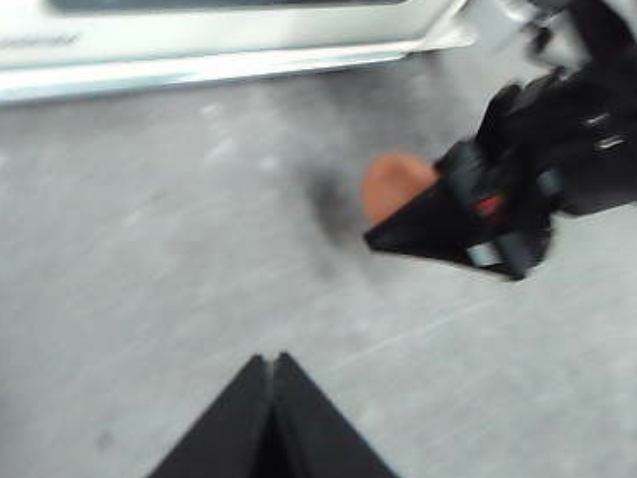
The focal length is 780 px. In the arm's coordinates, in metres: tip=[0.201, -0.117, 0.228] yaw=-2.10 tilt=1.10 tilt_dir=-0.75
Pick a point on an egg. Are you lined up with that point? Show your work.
Egg: at (398, 184)
Spot straight below the gripper: below the image
Offset right in the image ≈ 0.137 m
Offset up in the image ≈ 0.207 m
Image right, in the arm's axes = (cos(yaw), sin(yaw)) = (cos(-2.10), sin(-2.10)) = (-0.505, -0.863)
Image up, in the arm's axes = (-sin(yaw), cos(yaw)) = (0.863, -0.505)
Move = offset right × image right + offset up × image up = 0.137 × (-0.505, -0.863) + 0.207 × (0.863, -0.505) = (0.109, -0.223) m
Goal = tip + move = (0.201, -0.117) + (0.109, -0.223) = (0.310, -0.340) m
Distance to move = √(0.109² + (-0.223)²) = 0.248 m
Lined up (within 0.02 m)? 0.248 ≥ 0.02, so no
